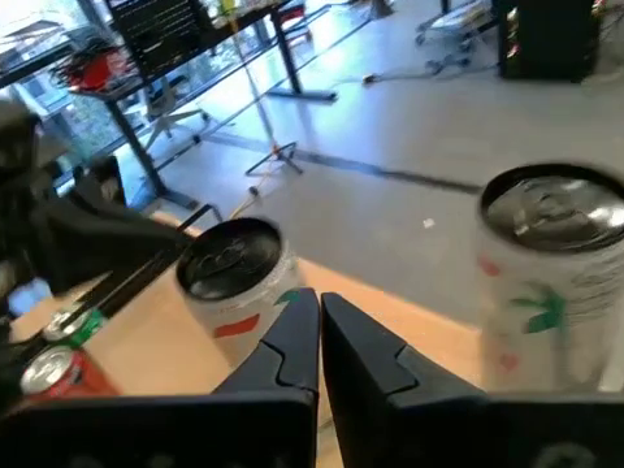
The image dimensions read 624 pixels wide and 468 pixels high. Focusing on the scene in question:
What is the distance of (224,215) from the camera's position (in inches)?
92.52

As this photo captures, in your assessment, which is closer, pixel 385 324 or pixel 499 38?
pixel 385 324

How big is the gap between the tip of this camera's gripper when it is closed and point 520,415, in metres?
0.07

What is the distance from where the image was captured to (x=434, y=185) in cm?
207.1

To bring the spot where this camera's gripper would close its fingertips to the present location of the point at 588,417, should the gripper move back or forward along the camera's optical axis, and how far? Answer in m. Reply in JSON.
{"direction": "back", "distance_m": 0.073}

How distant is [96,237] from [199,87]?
3.52 m

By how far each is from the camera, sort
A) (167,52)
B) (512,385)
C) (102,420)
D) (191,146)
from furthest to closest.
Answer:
(191,146)
(167,52)
(512,385)
(102,420)

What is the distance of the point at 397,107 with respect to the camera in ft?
9.15

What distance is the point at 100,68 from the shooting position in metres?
2.24

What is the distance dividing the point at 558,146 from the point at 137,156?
233.2 cm

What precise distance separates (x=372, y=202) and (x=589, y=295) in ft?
6.43

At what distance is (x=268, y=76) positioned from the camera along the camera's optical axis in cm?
376.7

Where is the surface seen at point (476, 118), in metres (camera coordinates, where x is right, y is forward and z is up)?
(0.918, 2.410, 0.645)

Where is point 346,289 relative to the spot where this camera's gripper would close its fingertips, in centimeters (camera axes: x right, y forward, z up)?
(2.5, 25.9, -3.0)

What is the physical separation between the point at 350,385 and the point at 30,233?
0.22 meters

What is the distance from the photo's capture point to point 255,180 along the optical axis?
100.74 inches

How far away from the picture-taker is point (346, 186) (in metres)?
2.27

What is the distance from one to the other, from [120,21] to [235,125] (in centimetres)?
138.3

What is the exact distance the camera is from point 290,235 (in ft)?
6.82

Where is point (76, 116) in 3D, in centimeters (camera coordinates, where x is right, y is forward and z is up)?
(-179.4, 308.2, 89.4)

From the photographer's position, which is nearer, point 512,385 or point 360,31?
point 512,385

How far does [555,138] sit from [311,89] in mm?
1930

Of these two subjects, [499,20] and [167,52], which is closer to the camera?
[167,52]

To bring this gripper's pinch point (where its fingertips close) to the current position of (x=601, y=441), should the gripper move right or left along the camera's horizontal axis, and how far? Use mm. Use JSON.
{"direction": "right", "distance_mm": 20}

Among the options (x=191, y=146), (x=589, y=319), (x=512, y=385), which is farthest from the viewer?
(x=191, y=146)

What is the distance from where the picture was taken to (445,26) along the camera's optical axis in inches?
124.76

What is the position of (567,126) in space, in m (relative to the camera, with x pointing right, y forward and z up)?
(1.251, 2.128, 0.527)
